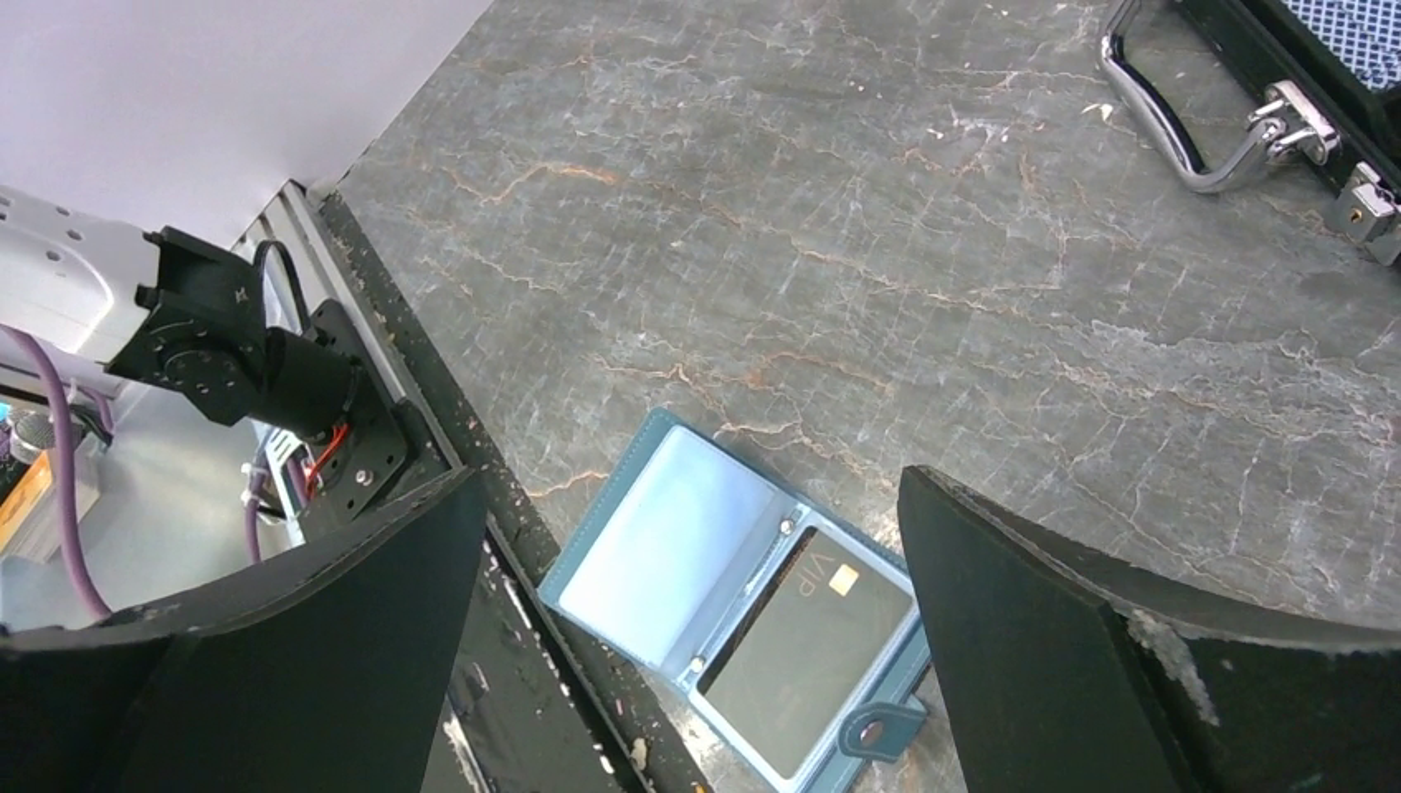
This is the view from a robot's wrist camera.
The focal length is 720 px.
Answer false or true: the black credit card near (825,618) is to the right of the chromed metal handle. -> false
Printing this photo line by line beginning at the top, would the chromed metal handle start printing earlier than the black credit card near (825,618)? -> yes
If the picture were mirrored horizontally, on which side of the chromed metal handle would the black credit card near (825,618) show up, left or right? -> right
